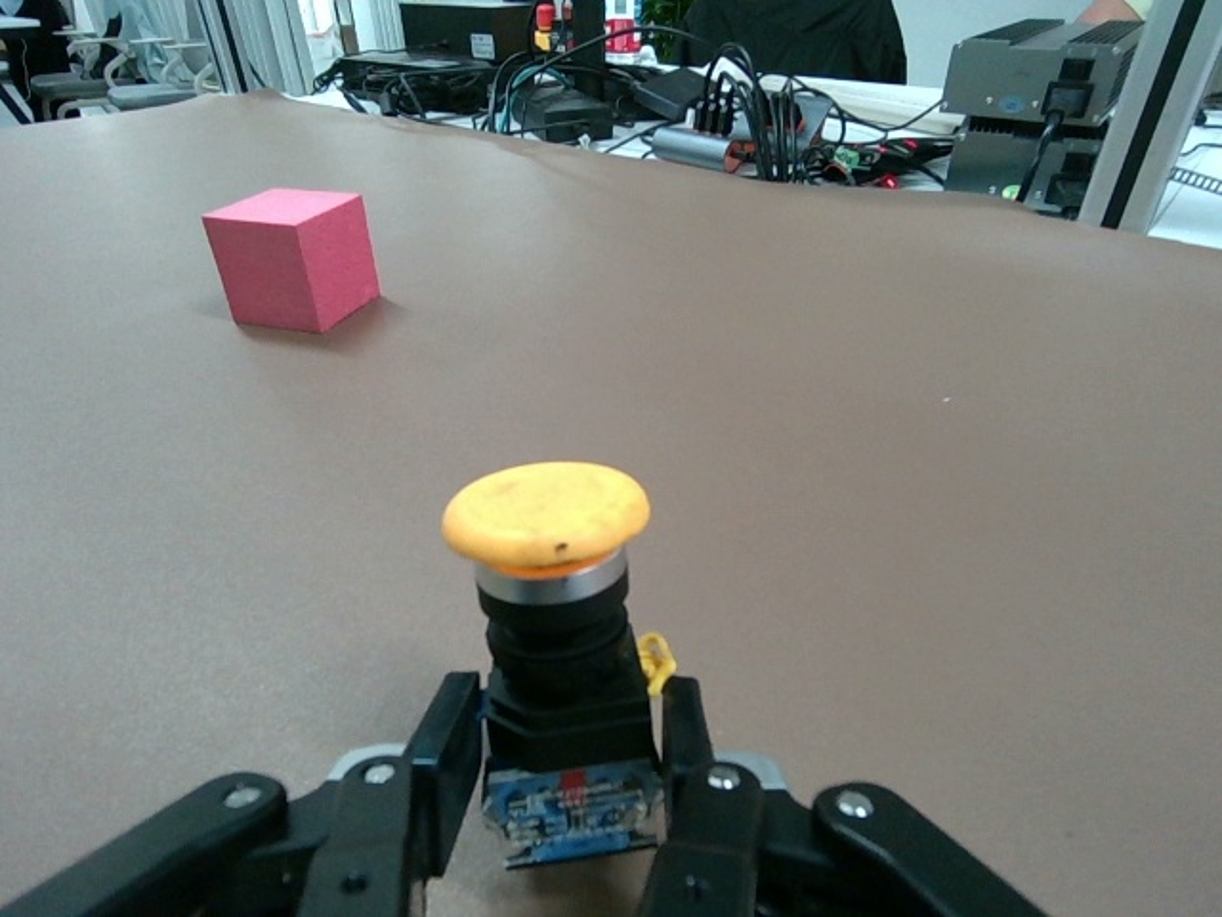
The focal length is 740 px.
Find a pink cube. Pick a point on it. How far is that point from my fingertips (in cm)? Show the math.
Where the fingertips would meet: pixel (570, 746), depth ≈ 16.4 cm
Pink cube: pixel (291, 249), depth ≈ 37.2 cm
Forward = object depth - fingertip depth = 37.2 - 16.4 = 20.8 cm
Right of the fingertips ≈ -15.5 cm
Down from the fingertips ≈ -17.2 cm
Distance = √(forward² + right² + down²) = √(20.8² + (-15.5)² + (-17.2)²) = 31.1 cm
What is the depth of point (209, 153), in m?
0.778
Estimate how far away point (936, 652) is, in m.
0.216
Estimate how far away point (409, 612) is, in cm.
23.2
